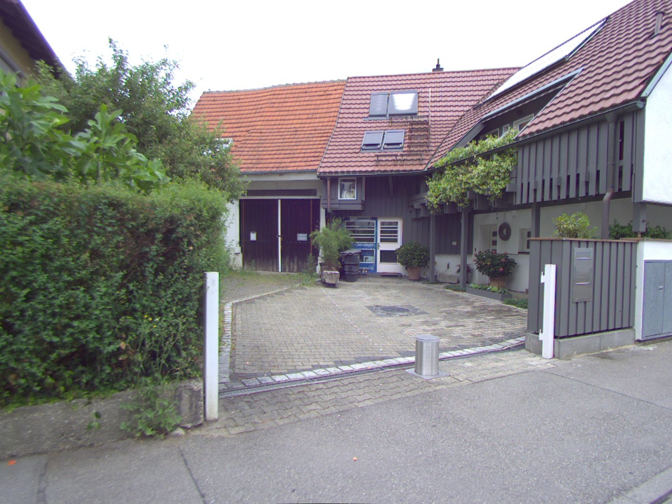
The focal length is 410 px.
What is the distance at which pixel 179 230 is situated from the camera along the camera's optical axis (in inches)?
121

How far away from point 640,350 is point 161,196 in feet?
22.6

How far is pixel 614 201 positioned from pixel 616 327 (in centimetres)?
396

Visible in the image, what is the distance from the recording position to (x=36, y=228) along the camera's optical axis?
254cm

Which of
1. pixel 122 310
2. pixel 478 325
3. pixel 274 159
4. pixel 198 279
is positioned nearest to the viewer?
pixel 122 310

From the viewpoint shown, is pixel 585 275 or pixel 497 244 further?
pixel 497 244

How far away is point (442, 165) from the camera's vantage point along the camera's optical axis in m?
12.6

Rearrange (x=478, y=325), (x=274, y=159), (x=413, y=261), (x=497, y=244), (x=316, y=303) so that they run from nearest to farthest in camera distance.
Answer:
1. (x=478, y=325)
2. (x=316, y=303)
3. (x=497, y=244)
4. (x=413, y=261)
5. (x=274, y=159)

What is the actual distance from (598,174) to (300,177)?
34.3ft

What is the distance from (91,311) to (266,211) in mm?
13966

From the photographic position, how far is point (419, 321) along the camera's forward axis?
779 centimetres

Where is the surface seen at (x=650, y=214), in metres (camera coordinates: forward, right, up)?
(8.57, 6.40, 0.73)

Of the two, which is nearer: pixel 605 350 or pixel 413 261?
pixel 605 350

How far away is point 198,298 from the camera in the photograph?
3.30 m

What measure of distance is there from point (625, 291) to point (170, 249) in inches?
275

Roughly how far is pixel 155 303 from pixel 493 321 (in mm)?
6468

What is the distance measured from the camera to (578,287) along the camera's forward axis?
599 centimetres

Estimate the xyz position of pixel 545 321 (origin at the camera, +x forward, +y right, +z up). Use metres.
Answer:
(5.82, 2.92, -0.93)

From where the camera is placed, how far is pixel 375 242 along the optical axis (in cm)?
1576

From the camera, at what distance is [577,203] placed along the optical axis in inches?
406

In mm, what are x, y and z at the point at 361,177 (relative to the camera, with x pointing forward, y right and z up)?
(15603, 941, 2675)

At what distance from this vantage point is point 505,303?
30.4 ft

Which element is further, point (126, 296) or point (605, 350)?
point (605, 350)
